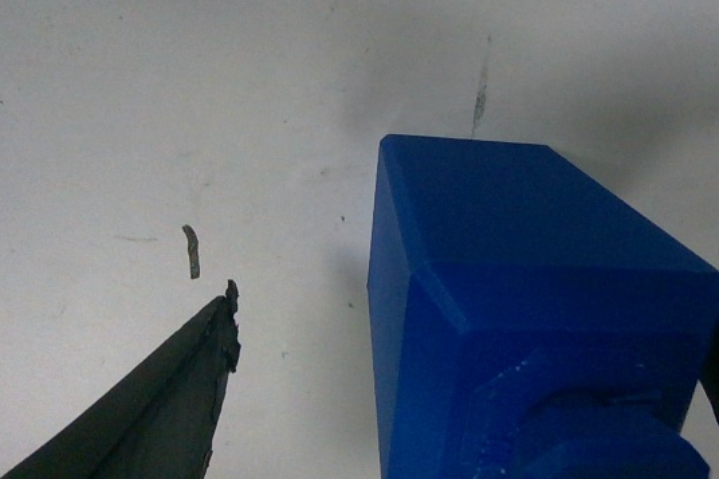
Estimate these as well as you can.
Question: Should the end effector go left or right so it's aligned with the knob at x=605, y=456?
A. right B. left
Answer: A

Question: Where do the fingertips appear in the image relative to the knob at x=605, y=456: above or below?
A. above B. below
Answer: A

